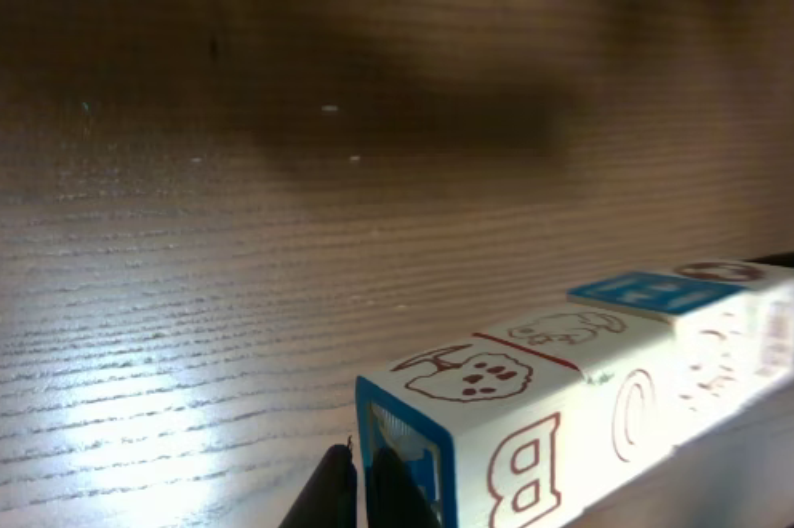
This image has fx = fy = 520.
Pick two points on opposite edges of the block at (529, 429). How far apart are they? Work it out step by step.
Real span ≈ 4.2 cm
Edges: (492, 326), (563, 524)
Apparent span = √((563 - 492)² + (524 - 326)²) = 210 px
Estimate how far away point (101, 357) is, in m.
0.16
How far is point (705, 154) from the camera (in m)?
0.25
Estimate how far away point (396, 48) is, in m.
0.17
